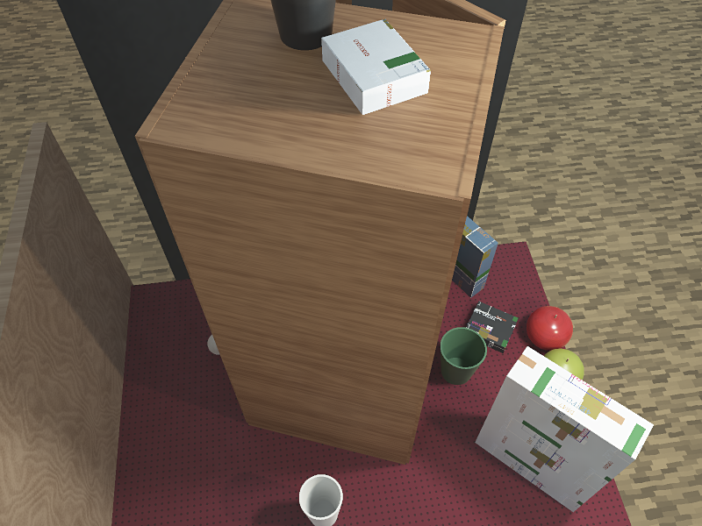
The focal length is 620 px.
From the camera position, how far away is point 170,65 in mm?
1226

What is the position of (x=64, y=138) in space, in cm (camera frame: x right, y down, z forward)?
(-111.6, -48.4, 242.2)

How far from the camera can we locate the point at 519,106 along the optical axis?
2.520m

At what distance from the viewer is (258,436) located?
3.597 ft

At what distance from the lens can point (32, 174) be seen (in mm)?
870

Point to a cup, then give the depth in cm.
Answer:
(462, 354), 116.7 cm

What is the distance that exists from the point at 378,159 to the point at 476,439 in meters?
0.700

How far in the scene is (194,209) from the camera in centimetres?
60.7

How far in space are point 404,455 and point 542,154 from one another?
1.651 m

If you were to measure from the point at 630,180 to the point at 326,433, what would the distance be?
1746mm

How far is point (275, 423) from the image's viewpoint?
3.495 feet

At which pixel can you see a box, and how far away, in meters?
(492,325), 1.195 meters

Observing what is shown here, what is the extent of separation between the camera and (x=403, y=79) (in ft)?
1.797

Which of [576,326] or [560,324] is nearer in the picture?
[560,324]

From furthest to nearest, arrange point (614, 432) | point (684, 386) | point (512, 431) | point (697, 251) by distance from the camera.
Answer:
point (697, 251) → point (684, 386) → point (512, 431) → point (614, 432)

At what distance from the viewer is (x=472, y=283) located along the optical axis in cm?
122.2

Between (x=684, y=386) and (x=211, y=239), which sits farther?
(x=684, y=386)

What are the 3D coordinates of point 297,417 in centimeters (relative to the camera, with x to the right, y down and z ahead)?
(-8.6, 25.2, 101.2)

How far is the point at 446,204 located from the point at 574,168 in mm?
1987
